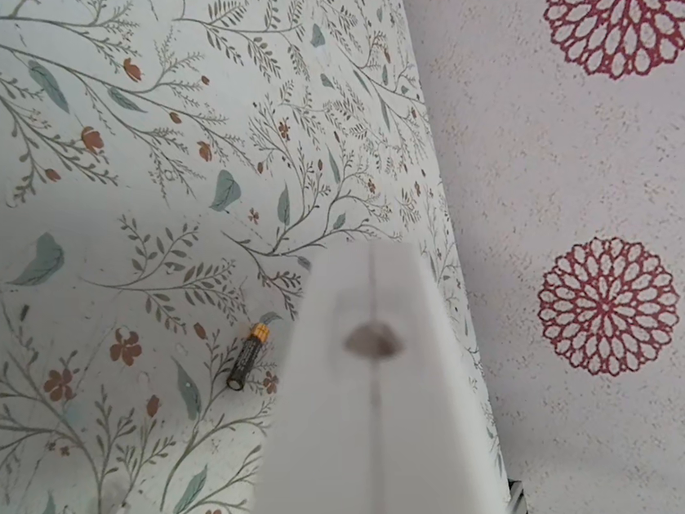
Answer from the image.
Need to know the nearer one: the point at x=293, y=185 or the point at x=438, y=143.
The point at x=293, y=185, by the look of it.
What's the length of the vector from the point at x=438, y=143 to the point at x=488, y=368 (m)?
Around 0.316 m.
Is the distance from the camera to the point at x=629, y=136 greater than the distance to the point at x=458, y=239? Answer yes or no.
No.
